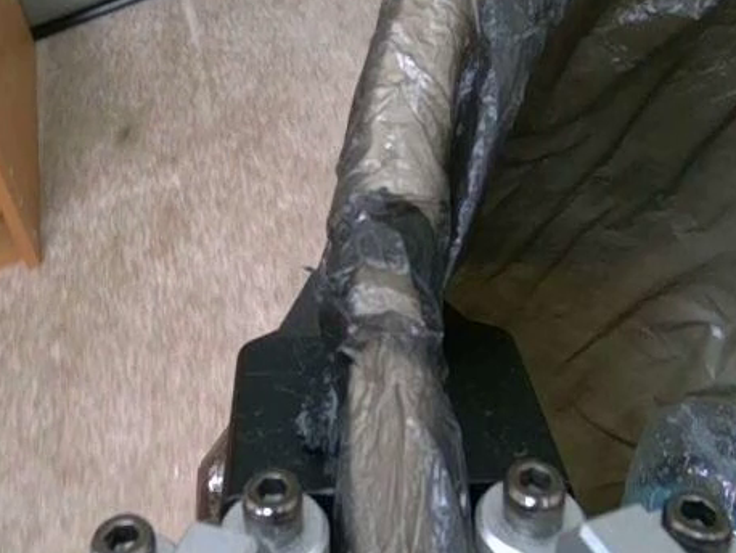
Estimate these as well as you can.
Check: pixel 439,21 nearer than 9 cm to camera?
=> nope
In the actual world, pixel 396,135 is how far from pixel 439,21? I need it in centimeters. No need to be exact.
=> That's roughly 2 cm.
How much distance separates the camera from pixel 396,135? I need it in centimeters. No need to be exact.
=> 12 cm from the camera.
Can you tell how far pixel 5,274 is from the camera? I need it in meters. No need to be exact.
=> About 0.68 m.
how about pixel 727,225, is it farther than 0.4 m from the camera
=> nope
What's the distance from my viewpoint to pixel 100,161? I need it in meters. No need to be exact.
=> Around 0.73 m.
